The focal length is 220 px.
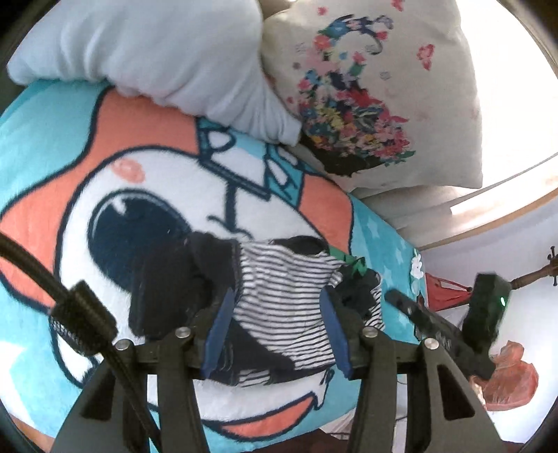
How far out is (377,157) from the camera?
0.796 feet

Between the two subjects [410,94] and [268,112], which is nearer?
[410,94]

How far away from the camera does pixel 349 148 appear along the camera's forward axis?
0.244 m

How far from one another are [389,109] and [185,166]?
221mm

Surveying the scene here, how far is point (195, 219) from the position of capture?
7.65 inches

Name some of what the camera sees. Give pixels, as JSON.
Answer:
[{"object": "teal cartoon blanket", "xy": [70, 115]}]

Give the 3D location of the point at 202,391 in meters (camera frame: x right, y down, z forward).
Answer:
(-0.066, 0.140, 0.143)

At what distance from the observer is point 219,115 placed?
8.24 inches

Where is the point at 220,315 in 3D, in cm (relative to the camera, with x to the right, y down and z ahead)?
(-2.5, 3.6, 8.8)

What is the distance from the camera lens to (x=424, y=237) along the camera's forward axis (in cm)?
62.0

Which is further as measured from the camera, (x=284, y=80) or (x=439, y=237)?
(x=439, y=237)

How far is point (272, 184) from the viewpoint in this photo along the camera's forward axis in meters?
0.273

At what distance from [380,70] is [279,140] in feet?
0.565

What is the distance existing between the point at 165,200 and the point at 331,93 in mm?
197

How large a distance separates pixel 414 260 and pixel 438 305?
17.08 inches

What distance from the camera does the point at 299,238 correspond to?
10.23 inches

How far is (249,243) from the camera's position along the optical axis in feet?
0.685

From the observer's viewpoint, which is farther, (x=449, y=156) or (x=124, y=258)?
(x=449, y=156)
